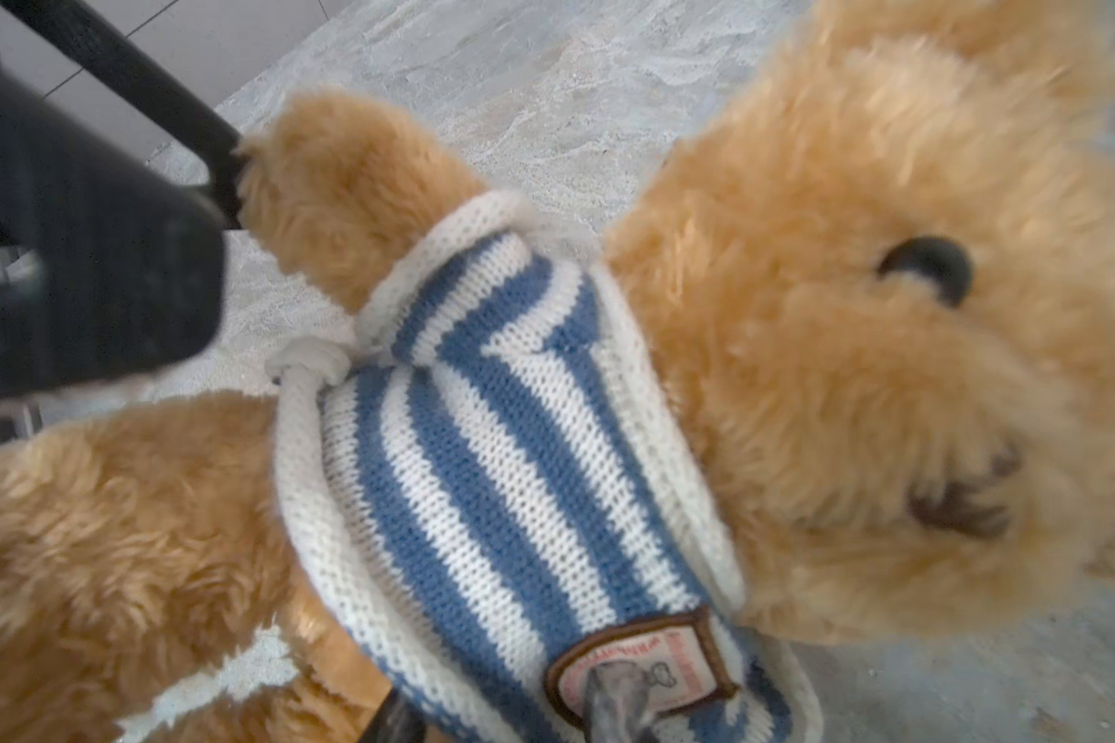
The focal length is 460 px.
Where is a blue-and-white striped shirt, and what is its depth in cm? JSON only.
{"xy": [504, 450], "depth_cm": 8.9}
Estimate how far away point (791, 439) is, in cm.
7.9
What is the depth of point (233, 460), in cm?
9.8
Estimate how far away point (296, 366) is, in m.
0.11
